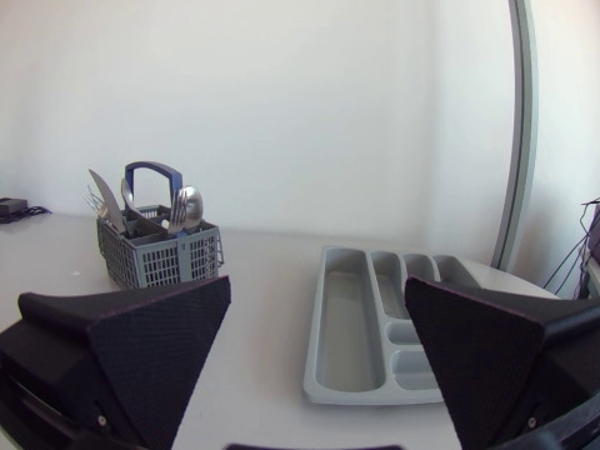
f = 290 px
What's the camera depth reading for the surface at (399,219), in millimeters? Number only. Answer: 818
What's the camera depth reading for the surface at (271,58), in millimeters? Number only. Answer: 688
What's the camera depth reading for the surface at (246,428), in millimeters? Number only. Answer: 219
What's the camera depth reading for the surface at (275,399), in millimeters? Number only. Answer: 260
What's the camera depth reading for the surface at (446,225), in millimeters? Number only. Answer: 824
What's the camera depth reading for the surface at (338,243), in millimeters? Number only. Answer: 774
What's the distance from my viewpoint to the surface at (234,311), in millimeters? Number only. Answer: 419
